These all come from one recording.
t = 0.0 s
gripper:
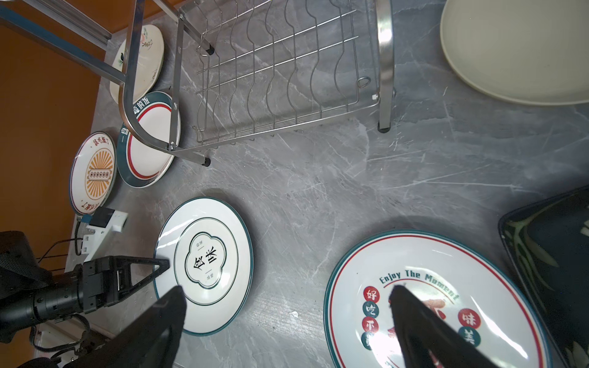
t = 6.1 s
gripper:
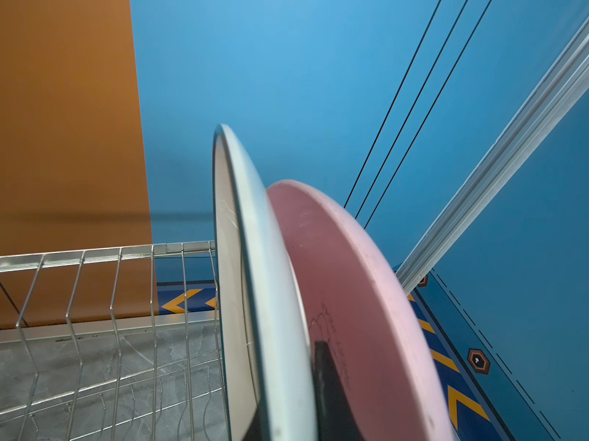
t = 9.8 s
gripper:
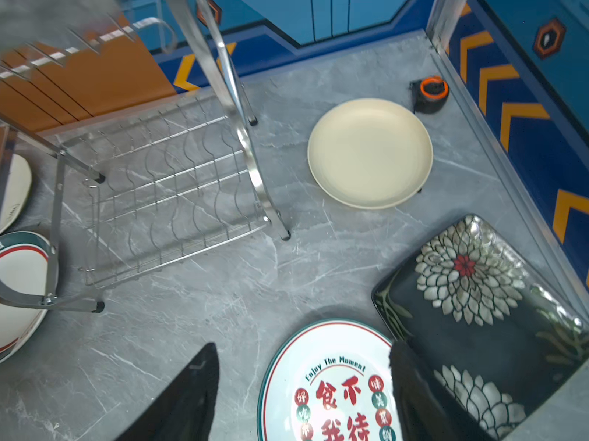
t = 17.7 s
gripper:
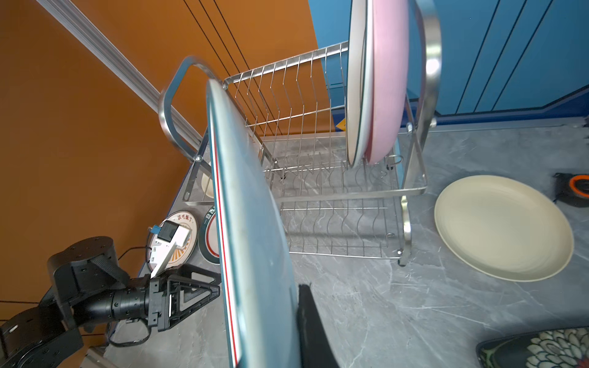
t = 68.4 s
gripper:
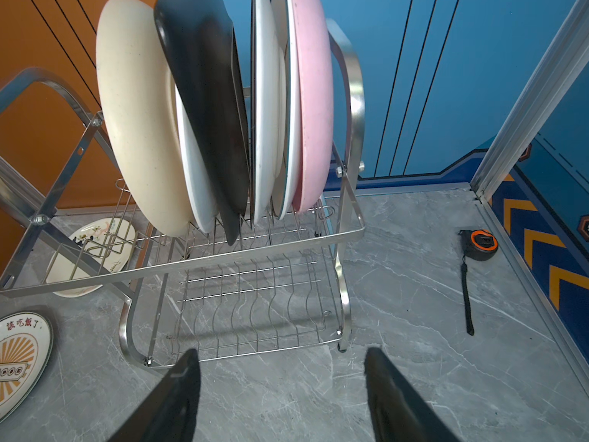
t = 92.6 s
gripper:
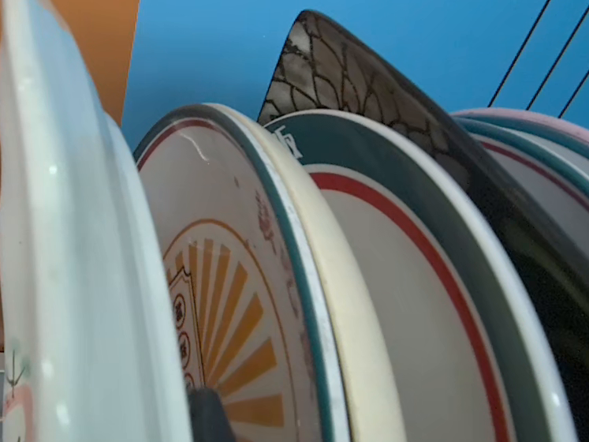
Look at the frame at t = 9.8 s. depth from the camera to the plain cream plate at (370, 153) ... 414 mm
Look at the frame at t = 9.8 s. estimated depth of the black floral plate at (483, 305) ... 313 mm
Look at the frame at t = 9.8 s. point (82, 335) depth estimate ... 395 mm
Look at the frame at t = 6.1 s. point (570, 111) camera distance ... 377 mm
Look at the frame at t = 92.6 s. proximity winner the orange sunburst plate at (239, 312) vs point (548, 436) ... Point (548, 436)
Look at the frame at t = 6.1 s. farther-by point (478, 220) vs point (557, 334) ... 115 mm
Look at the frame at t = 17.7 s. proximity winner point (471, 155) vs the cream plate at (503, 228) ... The cream plate at (503, 228)
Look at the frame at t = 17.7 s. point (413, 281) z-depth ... 423 mm
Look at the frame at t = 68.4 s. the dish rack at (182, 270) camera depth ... 201 mm
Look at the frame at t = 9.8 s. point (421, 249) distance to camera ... 335 mm
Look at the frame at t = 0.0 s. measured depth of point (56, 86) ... 569 mm
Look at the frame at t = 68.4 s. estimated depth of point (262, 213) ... 211 mm
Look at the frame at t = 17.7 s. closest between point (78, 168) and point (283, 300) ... Point (283, 300)
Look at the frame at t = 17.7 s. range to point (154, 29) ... 552 mm
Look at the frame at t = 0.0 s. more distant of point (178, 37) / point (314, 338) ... Point (178, 37)
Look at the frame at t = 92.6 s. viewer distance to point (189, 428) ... 82 mm
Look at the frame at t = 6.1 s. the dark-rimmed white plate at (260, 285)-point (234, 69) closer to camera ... The dark-rimmed white plate at (260, 285)
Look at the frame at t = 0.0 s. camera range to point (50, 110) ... 563 mm
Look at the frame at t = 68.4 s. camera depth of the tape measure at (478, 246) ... 526 mm
